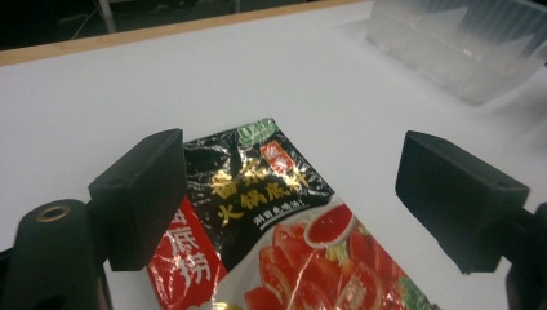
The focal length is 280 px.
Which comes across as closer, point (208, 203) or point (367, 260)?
point (367, 260)

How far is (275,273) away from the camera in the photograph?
0.534ft

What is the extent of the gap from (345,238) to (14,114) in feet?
1.043

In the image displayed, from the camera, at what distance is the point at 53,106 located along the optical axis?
27.8 centimetres

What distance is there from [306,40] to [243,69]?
13.9 centimetres

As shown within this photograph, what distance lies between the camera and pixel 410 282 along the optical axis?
168 mm

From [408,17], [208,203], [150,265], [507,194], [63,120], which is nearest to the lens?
[507,194]

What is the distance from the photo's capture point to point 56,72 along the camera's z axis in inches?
12.37

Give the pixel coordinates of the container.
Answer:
(452, 44)

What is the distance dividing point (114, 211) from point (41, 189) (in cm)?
20.4

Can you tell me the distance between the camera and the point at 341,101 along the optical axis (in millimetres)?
341

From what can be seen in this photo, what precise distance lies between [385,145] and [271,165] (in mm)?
138

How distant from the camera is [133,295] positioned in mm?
173

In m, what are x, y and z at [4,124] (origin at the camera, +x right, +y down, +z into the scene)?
(-0.245, -0.028, 0.254)

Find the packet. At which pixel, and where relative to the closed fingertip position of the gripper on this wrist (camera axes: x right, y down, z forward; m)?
(284, 213), offset (0.003, 0.045, 0.088)

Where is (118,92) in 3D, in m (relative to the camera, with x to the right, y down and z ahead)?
(-0.170, -0.069, 0.304)

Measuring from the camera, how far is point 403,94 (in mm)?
368

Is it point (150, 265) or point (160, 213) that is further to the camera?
point (150, 265)

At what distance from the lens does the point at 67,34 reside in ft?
5.087
